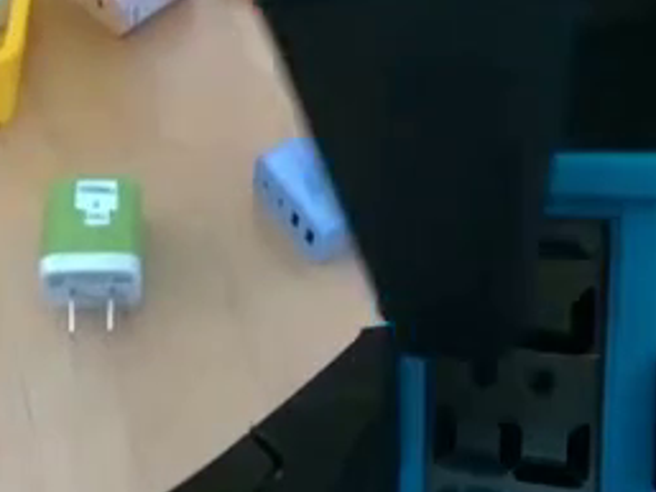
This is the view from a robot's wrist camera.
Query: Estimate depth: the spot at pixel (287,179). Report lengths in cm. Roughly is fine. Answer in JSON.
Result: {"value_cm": 33}
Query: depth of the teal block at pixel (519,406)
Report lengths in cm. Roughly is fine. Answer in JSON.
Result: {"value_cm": 10}
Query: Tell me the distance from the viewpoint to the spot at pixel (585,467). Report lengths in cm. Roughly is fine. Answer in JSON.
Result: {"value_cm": 10}
